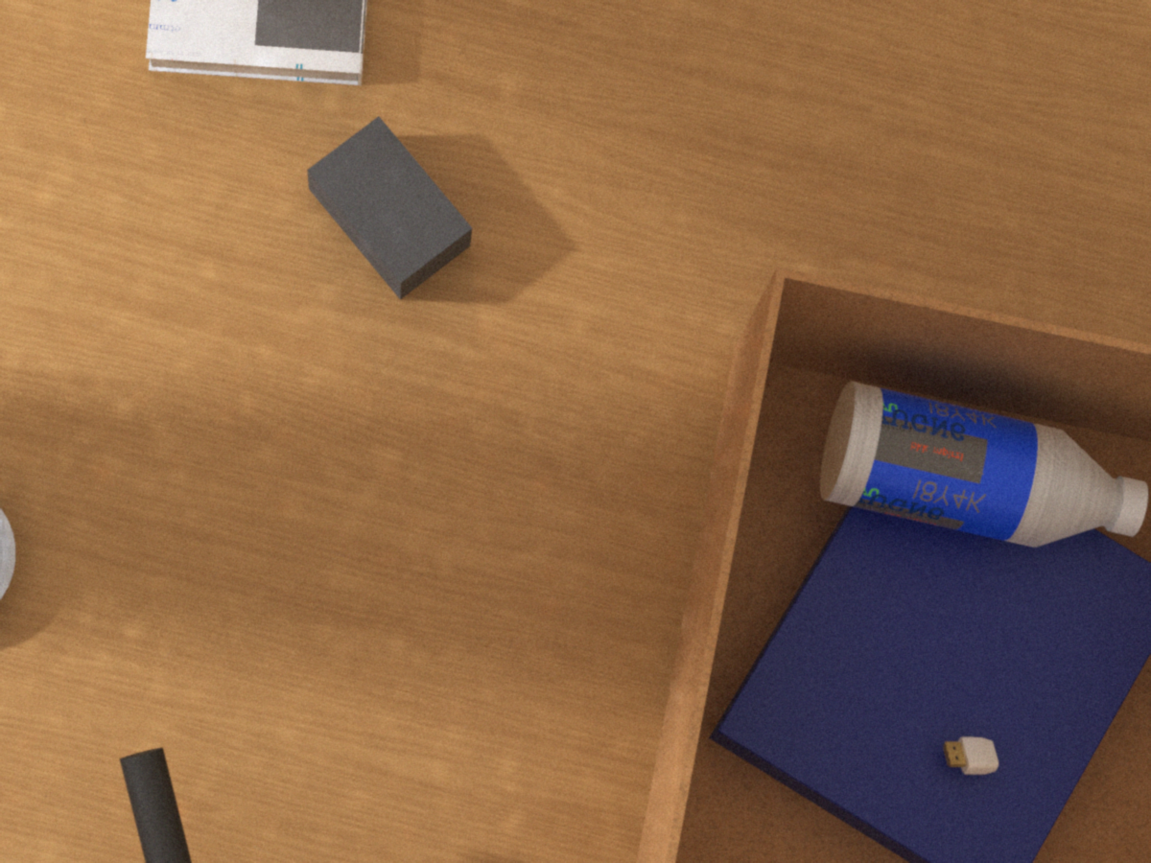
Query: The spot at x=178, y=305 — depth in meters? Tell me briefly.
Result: It's 1.53 metres away.
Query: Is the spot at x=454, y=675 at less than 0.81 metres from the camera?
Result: no
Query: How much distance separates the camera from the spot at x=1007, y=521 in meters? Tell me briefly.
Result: Close to 1.44 metres.
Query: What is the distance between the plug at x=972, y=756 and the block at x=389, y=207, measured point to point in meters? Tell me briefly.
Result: It comes to 0.43 metres.
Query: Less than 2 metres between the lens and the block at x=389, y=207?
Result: yes
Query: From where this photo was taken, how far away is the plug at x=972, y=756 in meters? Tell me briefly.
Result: I'd say 1.45 metres.
